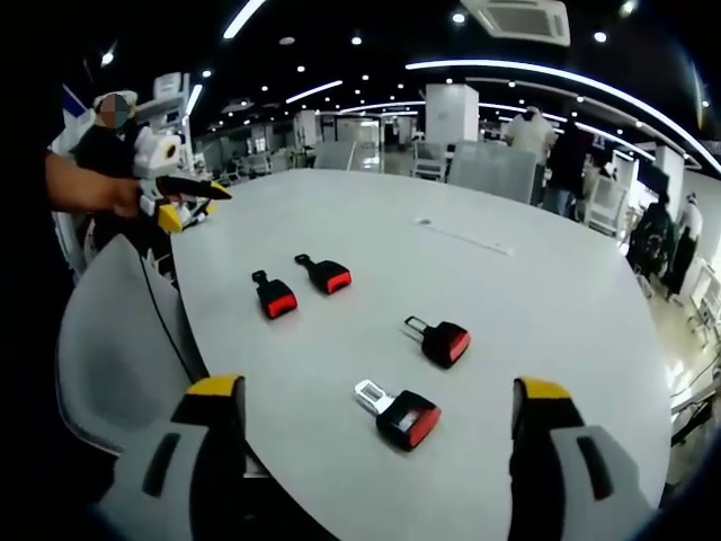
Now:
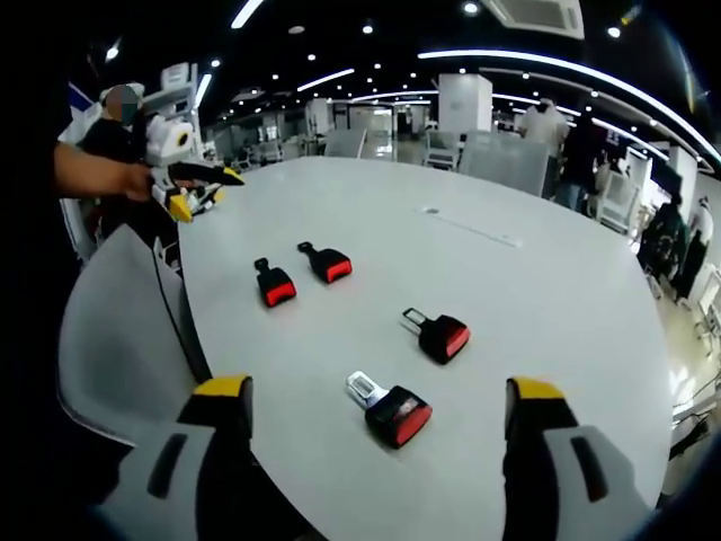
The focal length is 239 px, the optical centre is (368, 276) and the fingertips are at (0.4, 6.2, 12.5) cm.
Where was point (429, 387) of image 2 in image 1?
[434, 390]
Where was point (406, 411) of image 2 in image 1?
[416, 415]
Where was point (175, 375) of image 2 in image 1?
[177, 389]
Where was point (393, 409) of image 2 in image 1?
[404, 413]
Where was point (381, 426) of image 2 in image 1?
[393, 430]
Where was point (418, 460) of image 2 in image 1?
[427, 462]
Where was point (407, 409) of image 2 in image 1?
[417, 412]
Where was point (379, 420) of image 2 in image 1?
[391, 425]
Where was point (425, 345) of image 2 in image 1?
[427, 351]
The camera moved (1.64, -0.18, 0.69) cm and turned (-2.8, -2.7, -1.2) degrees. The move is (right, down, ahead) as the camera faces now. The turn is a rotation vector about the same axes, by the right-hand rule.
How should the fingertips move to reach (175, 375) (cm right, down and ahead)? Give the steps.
Same point in image 1: (177, 389)
Lens distortion: too large to triangulate
Depth by eye ≈ 19.4 cm
Right of the camera ≈ -23.0 cm
Down from the camera ≈ 11.9 cm
Offset = (right, down, depth) − fingertips = (-23.0, 11.9, 19.4) − (0.4, 6.2, 12.5) = (-23.4, 5.7, 6.9) cm
Between the fingers? no
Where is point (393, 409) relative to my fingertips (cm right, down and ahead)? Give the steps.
Same point in image 1: (404, 413)
Lens distortion: large, but it mostly cancels out here
Corrected for the turn = (404, 413) rotated by (2.8, 2.7, 1.2) degrees = (412, 400)
Shift in x = 412 − 393 = 19 px
Pixels from centre = 412 − 368 = 44 px
Depth = (focal length × move right − pixels from centre × move ahead) ÷ shift = (239 × 1.64 − 44 × 0.69) ÷ 19 = (391.96 − 30.36) ÷ 19 = 361.6 ÷ 19 = 19.0 cm
Right of the camera ≈ 2.3 cm
Down from the camera ≈ 12.0 cm
Offset = (right, down, depth) − fingertips = (2.3, 12.0, 19.0) − (0.4, 6.2, 12.5) = (1.9, 5.8, 6.5) cm
Between the fingers? no
